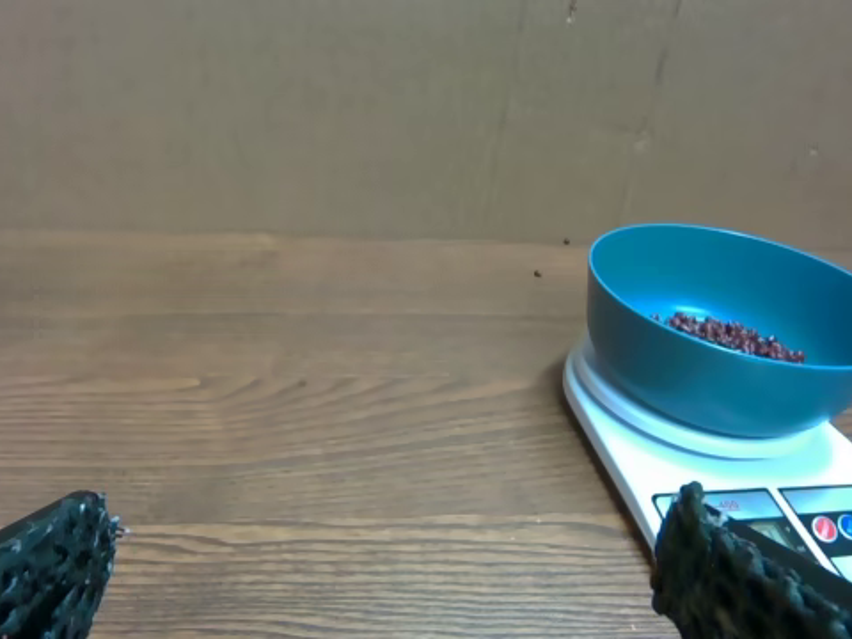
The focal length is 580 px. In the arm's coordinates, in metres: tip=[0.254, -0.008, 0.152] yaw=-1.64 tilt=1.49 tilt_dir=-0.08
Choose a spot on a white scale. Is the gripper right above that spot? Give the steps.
White scale: at (783, 506)
Going straight down, the gripper lands: below the image
Offset right in the image ≈ 0.213 m
Offset up in the image ≈ 0.141 m
Image right, in the arm's axes = (cos(yaw), sin(yaw)) = (cos(-1.64), sin(-1.64)) = (-0.069, -0.998)
Image up, in the arm's axes = (-sin(yaw), cos(yaw)) = (0.998, -0.069)
Move = offset right × image right + offset up × image up = 0.213 × (-0.069, -0.998) + 0.141 × (0.998, -0.069) = (0.126, -0.222) m
New position = tip + move = (0.254, -0.008) + (0.126, -0.222) = (0.380, -0.230) m
Distance to move = √(0.126² + (-0.222)²) = 0.255 m
Lined up (within 0.02 m)? 0.255 ≥ 0.02, so no
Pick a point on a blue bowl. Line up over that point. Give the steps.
Blue bowl: at (746, 329)
Going straight down, the gripper lands: below the image
Offset right in the image ≈ 0.251 m
Offset up in the image ≈ 0.271 m
Image right, in the arm's axes = (cos(yaw), sin(yaw)) = (cos(-1.64), sin(-1.64)) = (-0.069, -0.998)
Image up, in the arm's axes = (-sin(yaw), cos(yaw)) = (0.998, -0.069)
Move = offset right × image right + offset up × image up = 0.251 × (-0.069, -0.998) + 0.271 × (0.998, -0.069) = (0.253, -0.269) m
New position = tip + move = (0.254, -0.008) + (0.253, -0.269) = (0.507, -0.277) m
Distance to move = √(0.253² + (-0.269)²) = 0.369 m
Lined up to begin with (within 0.02 m)? 0.369 ≥ 0.02, so no
